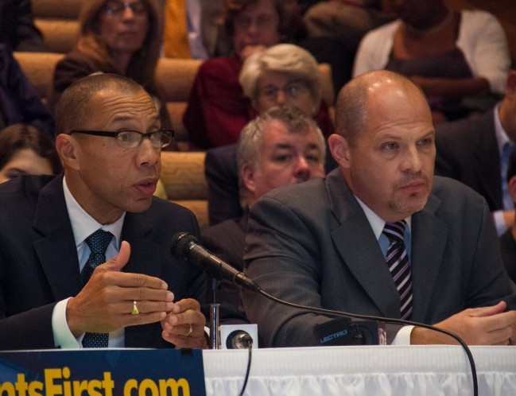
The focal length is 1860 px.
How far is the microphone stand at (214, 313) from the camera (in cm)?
400.0
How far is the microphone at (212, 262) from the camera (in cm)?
395.1
